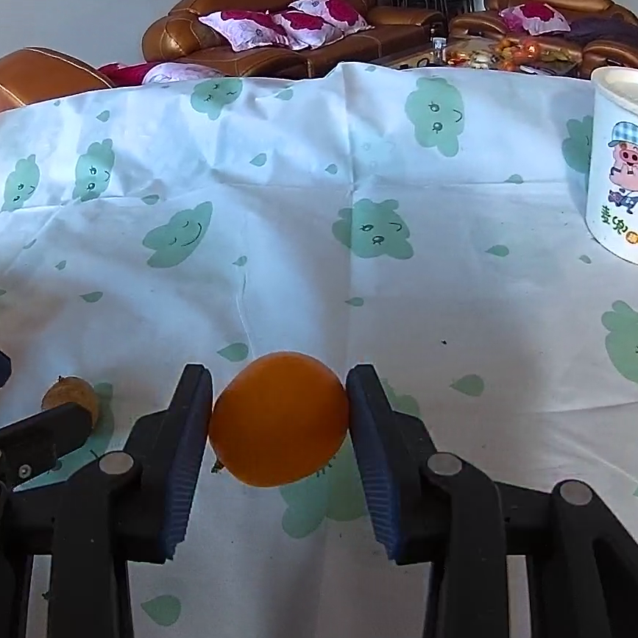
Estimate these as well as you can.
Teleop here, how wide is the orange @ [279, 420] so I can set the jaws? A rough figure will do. 34 mm
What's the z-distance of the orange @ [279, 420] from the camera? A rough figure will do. 109 mm
